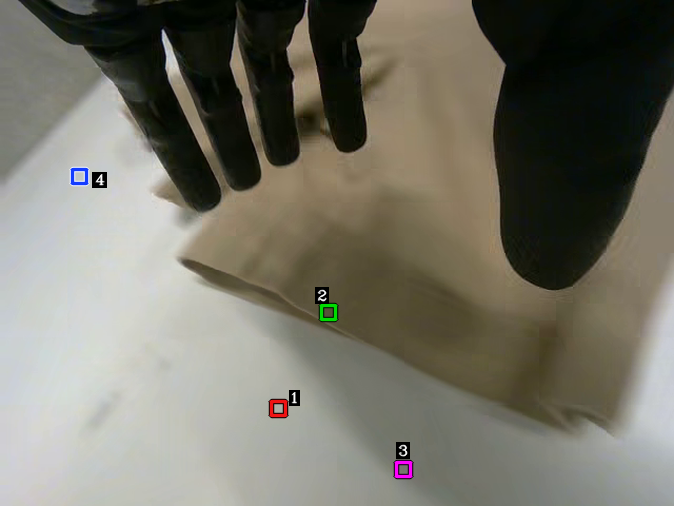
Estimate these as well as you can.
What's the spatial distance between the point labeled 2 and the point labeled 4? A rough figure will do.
Going straight from the point labeled 2 to the point labeled 4 covers 43 centimetres.
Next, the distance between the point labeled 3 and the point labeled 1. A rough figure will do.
The point labeled 3 and the point labeled 1 are 7 centimetres apart.
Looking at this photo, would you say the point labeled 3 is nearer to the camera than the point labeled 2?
Yes
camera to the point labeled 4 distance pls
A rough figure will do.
The z-distance from the camera to the point labeled 4 is 49 centimetres.
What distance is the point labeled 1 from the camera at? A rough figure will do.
The point labeled 1 is at a depth of 20 centimetres.
